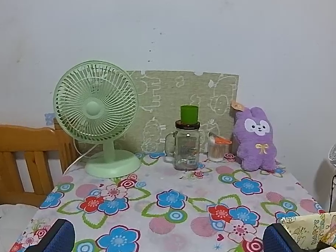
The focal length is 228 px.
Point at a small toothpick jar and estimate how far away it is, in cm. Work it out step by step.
Pixel: (217, 149)
Edges: (207, 146), (230, 149)
Size in pixels = sqrt((230 - 207)^2 + (149 - 146)^2) = 23 px
Real size: about 7.7 cm
Depth = focal length * real size / size in pixels = 228 * 7.7 / 23 = 76.3 cm
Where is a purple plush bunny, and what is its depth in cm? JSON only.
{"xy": [256, 140], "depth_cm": 67.0}
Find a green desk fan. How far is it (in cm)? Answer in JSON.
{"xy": [101, 120], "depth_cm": 52.7}
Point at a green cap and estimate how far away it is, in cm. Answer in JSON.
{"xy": [189, 114], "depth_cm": 62.9}
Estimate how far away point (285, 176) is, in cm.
64.4
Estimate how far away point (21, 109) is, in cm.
71.3
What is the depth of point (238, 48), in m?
0.671
